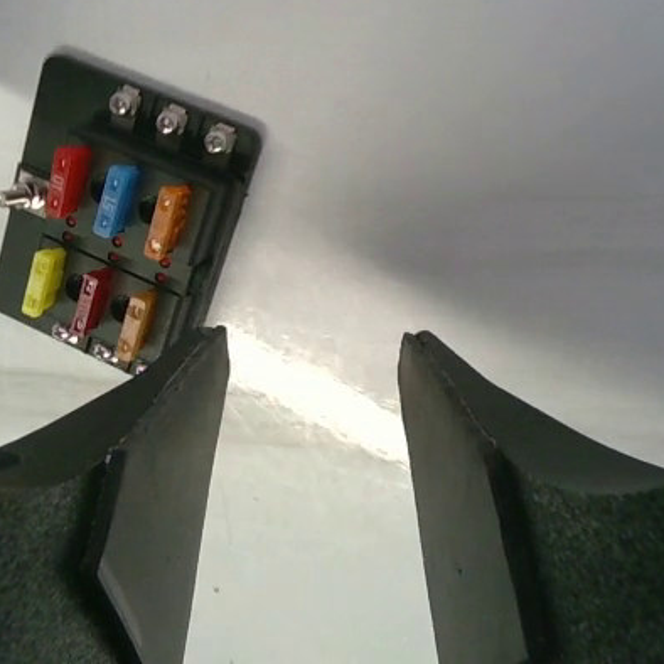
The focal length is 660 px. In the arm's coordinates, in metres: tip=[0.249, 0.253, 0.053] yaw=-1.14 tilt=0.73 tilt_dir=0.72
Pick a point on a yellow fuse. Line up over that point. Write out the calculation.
Yellow fuse: pixel (48, 263)
Going straight down, the gripper lands at: (345, 298)
Offset right in the picture ≈ -0.076 m
Offset up in the picture ≈ 0.013 m
Picture right, in the arm's axes = (cos(yaw), sin(yaw)) = (cos(-1.14), sin(-1.14)) = (0.418, -0.909)
Picture up, in the arm's axes = (-sin(yaw), cos(yaw)) = (0.909, 0.418)
Move = offset right · picture right + offset up · picture up = -0.076 · (0.418, -0.909) + 0.013 · (0.909, 0.418) = (-0.020, 0.075) m
New position = tip + move = (0.249, 0.253) + (-0.020, 0.075) = (0.229, 0.328) m
Length of the move = √((-0.020)² + 0.075²) = 0.078 m
Lined up already (within 0.02 m)? 0.078 ≥ 0.02, so no
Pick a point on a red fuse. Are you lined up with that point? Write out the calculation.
Red fuse: pixel (71, 162)
Going straight down, the gripper lands at: (345, 298)
Offset right in the picture ≈ -0.066 m
Offset up in the picture ≈ 0.040 m
Picture right, in the arm's axes = (cos(yaw), sin(yaw)) = (cos(-1.14), sin(-1.14)) = (0.418, -0.909)
Picture up, in the arm's axes = (-sin(yaw), cos(yaw)) = (0.909, 0.418)
Move = offset right · picture right + offset up · picture up = -0.066 · (0.418, -0.909) + 0.040 · (0.909, 0.418) = (0.009, 0.077) m
New position = tip + move = (0.249, 0.253) + (0.009, 0.077) = (0.258, 0.330) m
Length of the move = √(0.009² + 0.077²) = 0.078 m
Lined up (within 0.02 m)? 0.078 ≥ 0.02, so no
